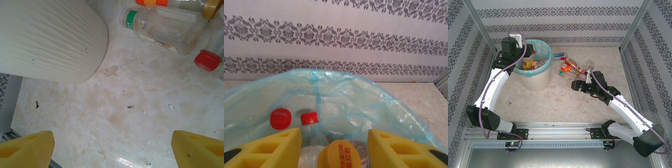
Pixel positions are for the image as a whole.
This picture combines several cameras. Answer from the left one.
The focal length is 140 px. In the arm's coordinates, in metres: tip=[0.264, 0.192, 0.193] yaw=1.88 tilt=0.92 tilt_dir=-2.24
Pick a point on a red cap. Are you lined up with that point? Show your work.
Red cap: pixel (207, 60)
Where the gripper would land if it went straight down: (174, 128)
Gap right in the picture ≈ 0.063 m
Gap up in the picture ≈ 0.092 m
Picture right, in the arm's axes = (cos(yaw), sin(yaw)) = (cos(1.88), sin(1.88)) = (-0.304, 0.953)
Picture up, in the arm's axes = (-sin(yaw), cos(yaw)) = (-0.953, -0.304)
Move = gap right × picture right + gap up × picture up = 0.063 × (-0.304, 0.953) + 0.092 × (-0.953, -0.304) = (-0.107, 0.032) m
Goal = tip + move = (0.264, 0.192) + (-0.107, 0.032) = (0.157, 0.224) m
Length of the move = √((-0.107)² + 0.032²) = 0.112 m
Lined up (within 0.02 m)? 0.112 ≥ 0.02, so no
